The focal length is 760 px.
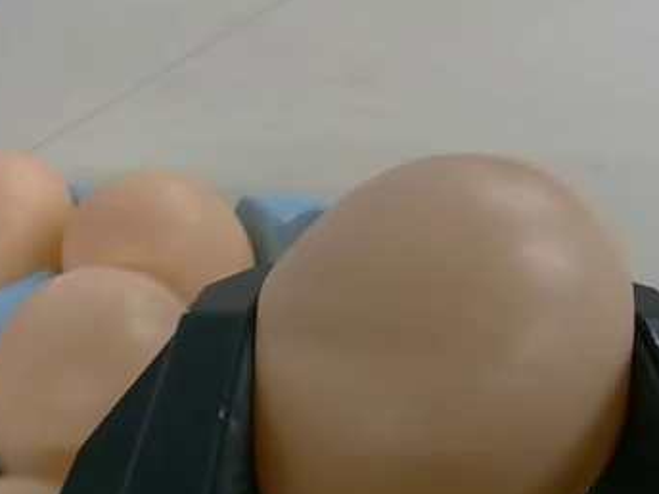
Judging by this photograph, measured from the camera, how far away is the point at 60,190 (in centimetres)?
18.3

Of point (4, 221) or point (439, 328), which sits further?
point (4, 221)

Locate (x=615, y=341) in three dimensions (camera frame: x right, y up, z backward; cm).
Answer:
(2.8, -0.9, -7.3)

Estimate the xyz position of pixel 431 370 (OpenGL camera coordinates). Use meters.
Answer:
(0.010, -0.011, -0.070)

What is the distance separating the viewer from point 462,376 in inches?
2.73

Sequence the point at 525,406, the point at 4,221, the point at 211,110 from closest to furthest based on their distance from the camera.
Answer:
the point at 525,406 → the point at 4,221 → the point at 211,110

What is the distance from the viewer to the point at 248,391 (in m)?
0.07

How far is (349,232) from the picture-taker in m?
0.08

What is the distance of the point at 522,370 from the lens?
2.72 inches

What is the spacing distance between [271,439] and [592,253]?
3.7 centimetres

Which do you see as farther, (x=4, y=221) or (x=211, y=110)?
(x=211, y=110)

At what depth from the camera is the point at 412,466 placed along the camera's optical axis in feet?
0.23

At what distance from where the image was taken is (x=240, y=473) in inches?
2.68

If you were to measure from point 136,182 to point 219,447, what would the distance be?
111 millimetres

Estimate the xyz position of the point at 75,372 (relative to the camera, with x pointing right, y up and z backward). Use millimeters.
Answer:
(-42, -21, -127)

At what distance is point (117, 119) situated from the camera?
28.5 centimetres

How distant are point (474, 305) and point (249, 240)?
0.12m

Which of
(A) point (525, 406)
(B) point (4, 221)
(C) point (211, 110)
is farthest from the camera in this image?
(C) point (211, 110)

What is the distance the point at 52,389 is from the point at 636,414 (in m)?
0.09

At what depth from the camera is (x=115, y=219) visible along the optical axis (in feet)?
0.53

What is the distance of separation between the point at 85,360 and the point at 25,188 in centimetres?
6.5

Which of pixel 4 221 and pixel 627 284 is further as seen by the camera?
pixel 4 221

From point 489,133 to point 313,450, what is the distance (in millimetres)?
221
